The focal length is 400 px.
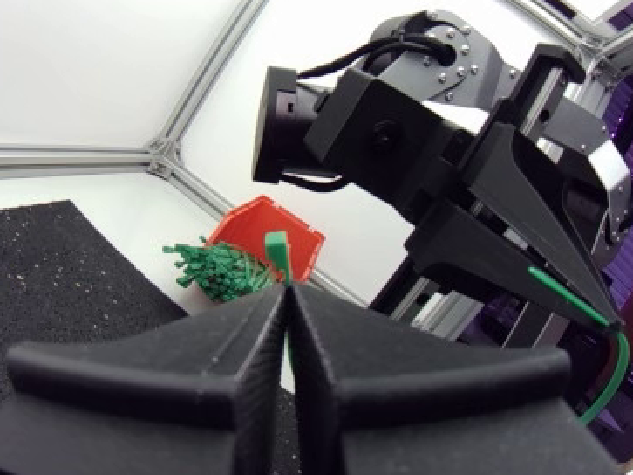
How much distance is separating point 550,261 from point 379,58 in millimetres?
155

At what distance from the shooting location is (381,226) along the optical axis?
0.806m

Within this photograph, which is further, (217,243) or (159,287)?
(217,243)

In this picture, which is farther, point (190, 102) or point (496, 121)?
point (190, 102)

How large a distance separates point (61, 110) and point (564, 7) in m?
1.013

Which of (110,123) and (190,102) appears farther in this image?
(190,102)

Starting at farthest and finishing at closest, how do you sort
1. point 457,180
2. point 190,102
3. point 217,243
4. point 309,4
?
point 190,102, point 309,4, point 217,243, point 457,180

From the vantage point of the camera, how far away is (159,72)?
690 mm

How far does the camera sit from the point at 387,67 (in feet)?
0.665

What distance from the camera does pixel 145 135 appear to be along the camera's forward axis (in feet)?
2.575

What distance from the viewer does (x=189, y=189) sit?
2.768 feet

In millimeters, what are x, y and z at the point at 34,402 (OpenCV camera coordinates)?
(-35, 22, 38)

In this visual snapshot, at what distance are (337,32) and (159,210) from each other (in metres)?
0.513

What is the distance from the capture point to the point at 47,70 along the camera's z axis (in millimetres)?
446

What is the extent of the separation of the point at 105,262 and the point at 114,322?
0.106 metres

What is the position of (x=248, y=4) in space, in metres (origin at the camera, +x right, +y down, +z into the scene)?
(-0.144, -0.505, 0.745)

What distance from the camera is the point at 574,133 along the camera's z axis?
10.58 inches

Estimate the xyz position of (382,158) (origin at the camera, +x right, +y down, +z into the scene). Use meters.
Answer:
(0.029, -0.034, 0.166)

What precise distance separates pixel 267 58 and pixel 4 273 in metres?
0.677

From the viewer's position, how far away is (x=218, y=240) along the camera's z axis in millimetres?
553

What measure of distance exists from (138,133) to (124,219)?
263 millimetres

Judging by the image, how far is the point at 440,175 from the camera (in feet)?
0.522

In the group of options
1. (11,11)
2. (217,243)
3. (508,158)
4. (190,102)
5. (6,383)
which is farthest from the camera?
(190,102)
